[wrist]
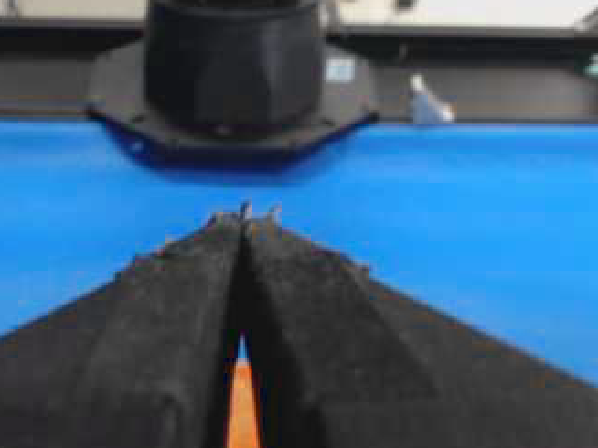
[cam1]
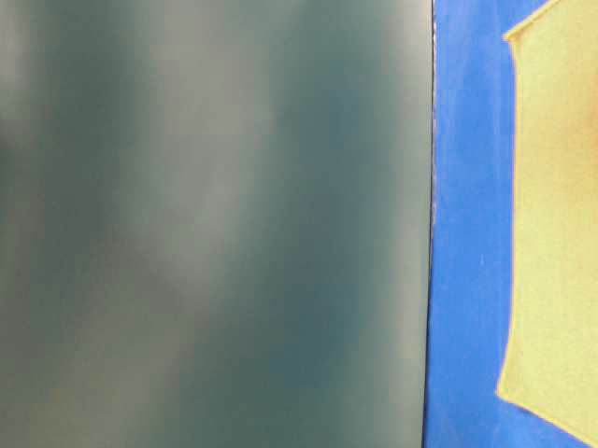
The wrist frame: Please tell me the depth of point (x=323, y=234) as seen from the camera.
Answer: 0.697 meters
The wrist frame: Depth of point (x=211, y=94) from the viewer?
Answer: 0.763 meters
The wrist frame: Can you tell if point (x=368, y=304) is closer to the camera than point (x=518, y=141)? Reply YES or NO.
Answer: YES
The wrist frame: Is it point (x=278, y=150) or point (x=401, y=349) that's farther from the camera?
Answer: point (x=278, y=150)
